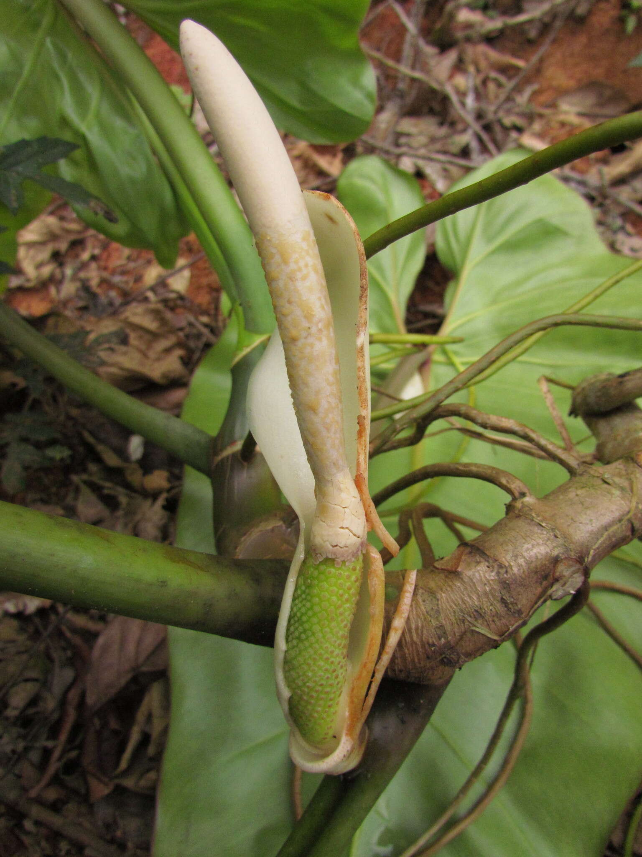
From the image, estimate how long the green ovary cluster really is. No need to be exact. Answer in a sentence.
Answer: The object referred to as the green ovary cluster is roughly 0.04 metres long.
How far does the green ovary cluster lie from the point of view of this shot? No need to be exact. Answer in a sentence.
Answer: The picture puts the green ovary cluster at a depth of 0.15 metres.
